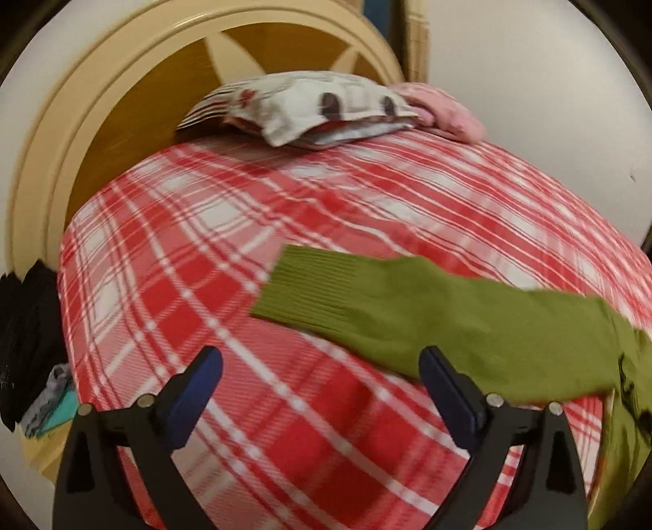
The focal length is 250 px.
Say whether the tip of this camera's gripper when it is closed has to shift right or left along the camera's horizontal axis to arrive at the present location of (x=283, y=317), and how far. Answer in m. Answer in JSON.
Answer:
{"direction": "left", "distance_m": 0.024}

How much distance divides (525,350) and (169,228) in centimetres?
36.5

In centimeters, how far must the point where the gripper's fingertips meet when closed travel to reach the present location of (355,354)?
3.4

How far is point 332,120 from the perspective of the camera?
0.38m

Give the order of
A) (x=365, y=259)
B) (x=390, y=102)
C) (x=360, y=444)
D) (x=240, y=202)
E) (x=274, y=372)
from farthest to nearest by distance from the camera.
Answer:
(x=390, y=102) → (x=240, y=202) → (x=365, y=259) → (x=274, y=372) → (x=360, y=444)

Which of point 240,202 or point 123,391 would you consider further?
point 240,202

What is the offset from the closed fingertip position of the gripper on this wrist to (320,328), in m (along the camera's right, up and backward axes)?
(0.001, 0.002, -0.028)

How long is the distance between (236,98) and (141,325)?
41.4 cm

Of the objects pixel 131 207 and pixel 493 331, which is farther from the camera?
pixel 131 207

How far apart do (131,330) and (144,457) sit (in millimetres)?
157

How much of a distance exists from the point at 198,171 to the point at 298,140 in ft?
0.62

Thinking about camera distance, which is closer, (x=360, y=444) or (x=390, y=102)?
(x=360, y=444)

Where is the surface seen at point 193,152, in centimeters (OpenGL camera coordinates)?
(-26.7, 26.6, -43.5)

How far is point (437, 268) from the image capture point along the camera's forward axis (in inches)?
7.52

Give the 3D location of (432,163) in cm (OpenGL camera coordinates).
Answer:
(23.0, 22.8, -42.5)

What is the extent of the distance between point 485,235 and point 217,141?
572mm

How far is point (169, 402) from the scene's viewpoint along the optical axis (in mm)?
66

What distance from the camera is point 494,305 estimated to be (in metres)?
0.17

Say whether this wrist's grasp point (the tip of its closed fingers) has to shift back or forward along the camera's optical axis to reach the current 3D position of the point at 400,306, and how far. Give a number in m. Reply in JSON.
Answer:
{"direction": "forward", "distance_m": 0.037}

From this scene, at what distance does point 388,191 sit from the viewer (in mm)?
322

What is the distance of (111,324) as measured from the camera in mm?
160

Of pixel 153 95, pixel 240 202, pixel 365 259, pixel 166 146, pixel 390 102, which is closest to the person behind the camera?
pixel 365 259

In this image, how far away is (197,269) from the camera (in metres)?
0.20

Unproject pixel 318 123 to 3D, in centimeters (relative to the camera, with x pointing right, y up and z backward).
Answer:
(-0.1, 23.8, -33.2)

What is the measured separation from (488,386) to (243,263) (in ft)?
0.69

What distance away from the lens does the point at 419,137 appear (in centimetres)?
58.4

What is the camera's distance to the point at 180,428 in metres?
0.07
